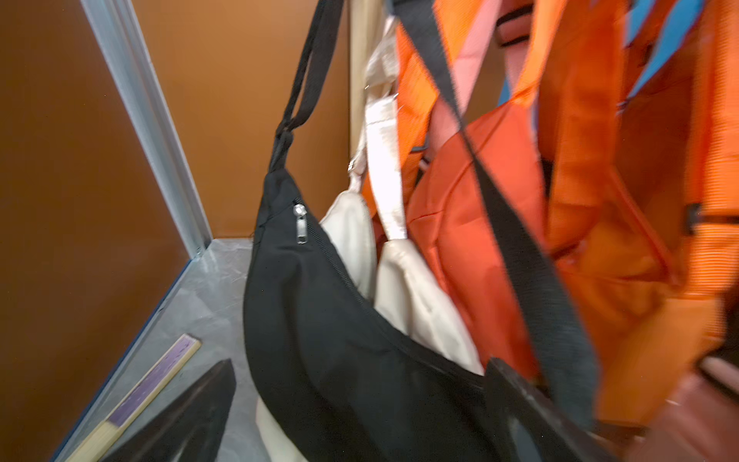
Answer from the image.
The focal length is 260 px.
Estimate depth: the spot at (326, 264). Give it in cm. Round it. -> 24 centimeters.
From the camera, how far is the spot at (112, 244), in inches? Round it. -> 15 inches.
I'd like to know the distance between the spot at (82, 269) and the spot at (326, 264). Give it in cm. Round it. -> 33 centimeters.
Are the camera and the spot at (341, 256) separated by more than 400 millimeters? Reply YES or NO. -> NO.
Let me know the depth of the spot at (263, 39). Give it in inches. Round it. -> 16 inches.
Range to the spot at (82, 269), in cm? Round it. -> 33 centimeters.
